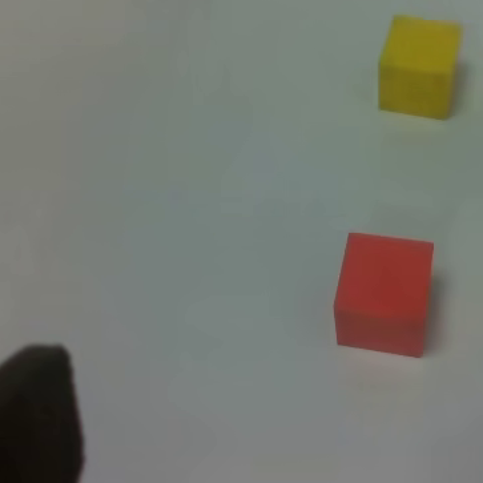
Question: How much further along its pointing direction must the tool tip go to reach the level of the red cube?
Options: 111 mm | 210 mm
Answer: 210 mm

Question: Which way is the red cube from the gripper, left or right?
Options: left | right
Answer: right

